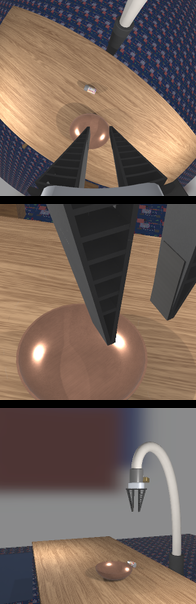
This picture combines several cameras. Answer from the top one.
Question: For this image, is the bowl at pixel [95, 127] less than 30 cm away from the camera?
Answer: No

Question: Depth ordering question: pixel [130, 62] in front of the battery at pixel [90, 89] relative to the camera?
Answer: No

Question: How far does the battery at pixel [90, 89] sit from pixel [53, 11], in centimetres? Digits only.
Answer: 163.1

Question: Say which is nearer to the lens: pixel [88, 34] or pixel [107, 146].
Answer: pixel [107, 146]

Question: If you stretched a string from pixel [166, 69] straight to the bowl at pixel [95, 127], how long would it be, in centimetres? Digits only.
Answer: 146.4

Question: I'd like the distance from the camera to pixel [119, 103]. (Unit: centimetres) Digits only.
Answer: 48.0

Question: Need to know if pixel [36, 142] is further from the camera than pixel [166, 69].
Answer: No

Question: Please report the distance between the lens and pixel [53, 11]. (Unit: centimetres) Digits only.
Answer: 118.5

